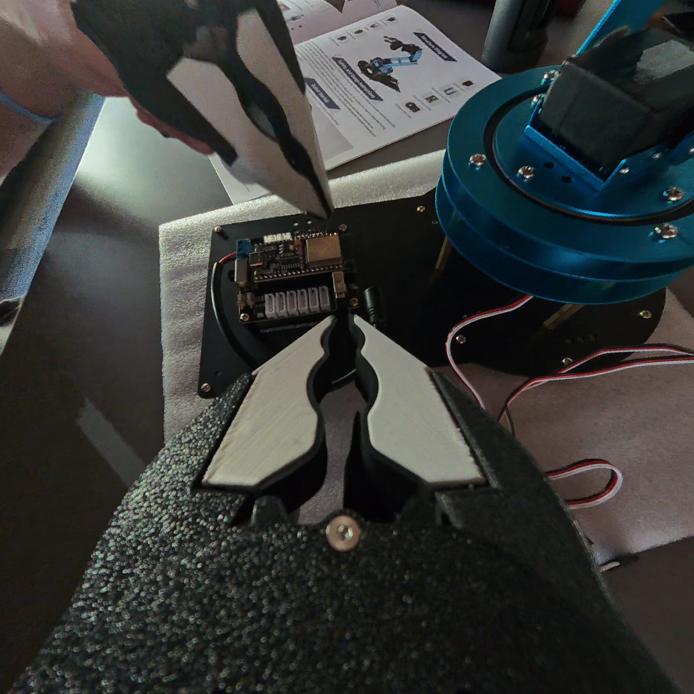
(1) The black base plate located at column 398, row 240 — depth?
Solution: roughly 0.198m
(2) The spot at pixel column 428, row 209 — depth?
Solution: roughly 0.207m
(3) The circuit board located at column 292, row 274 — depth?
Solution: roughly 0.157m
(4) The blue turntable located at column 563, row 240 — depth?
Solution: roughly 0.104m
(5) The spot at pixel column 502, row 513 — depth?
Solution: roughly 0.058m
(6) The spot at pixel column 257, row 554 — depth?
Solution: roughly 0.049m
